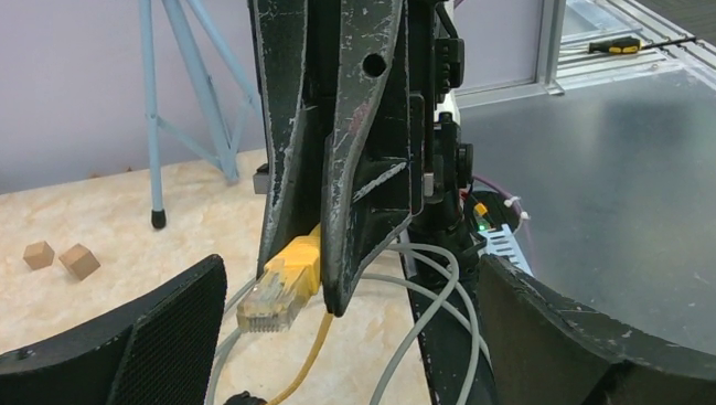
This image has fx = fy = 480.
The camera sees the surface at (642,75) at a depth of 78.4 centimeters.
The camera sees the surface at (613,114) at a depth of 71.2 centimeters.
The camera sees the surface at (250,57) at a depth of 75.1 centimeters.
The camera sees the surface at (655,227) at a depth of 53.3 centimeters.
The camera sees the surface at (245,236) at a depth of 62.4 centimeters.
